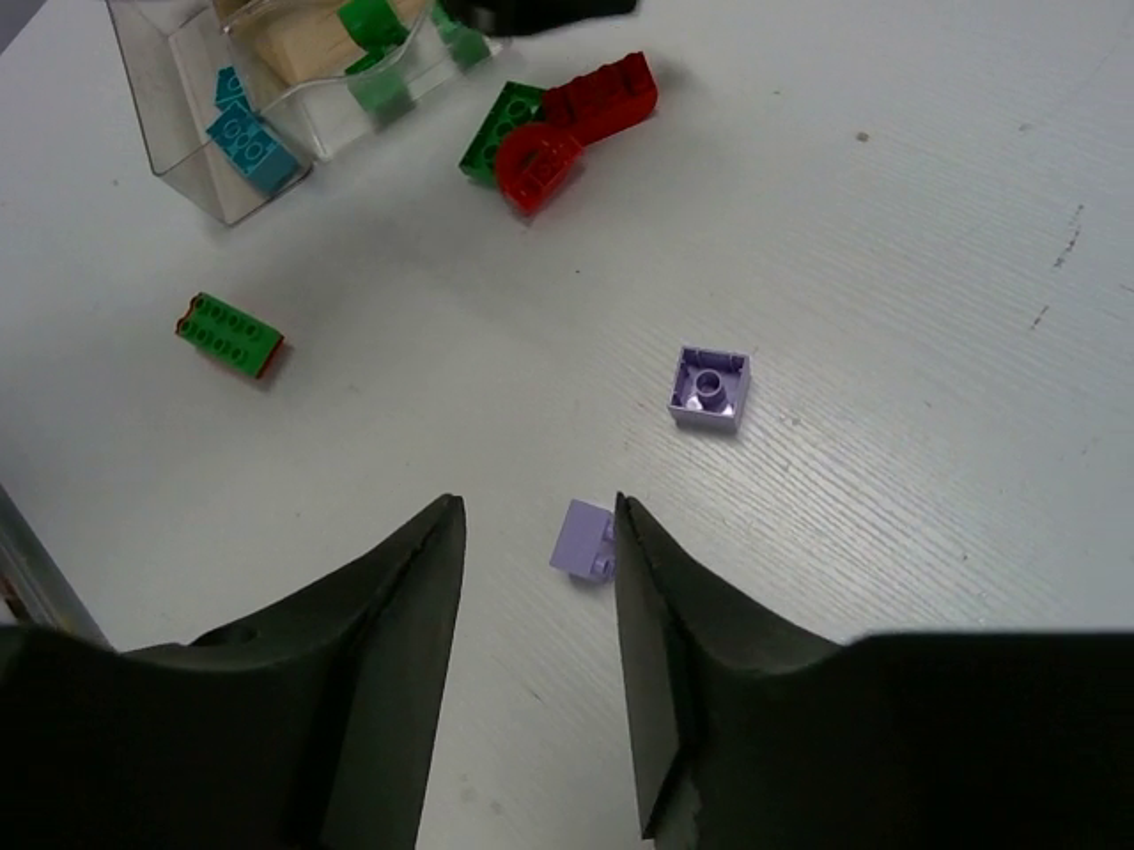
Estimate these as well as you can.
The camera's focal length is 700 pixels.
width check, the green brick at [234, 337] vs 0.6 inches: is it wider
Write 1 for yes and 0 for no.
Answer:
1
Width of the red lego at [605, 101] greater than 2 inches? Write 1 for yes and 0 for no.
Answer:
0
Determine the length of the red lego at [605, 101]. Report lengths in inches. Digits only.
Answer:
2.4
